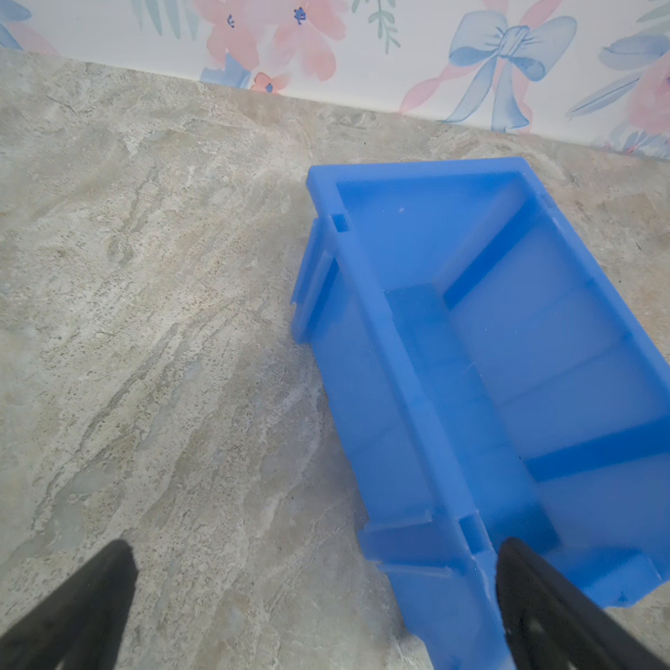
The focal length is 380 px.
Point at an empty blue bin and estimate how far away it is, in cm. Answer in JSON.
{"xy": [373, 324], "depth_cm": 16.0}
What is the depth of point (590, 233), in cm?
40.5
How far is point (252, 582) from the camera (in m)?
0.205
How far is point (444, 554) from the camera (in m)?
0.138
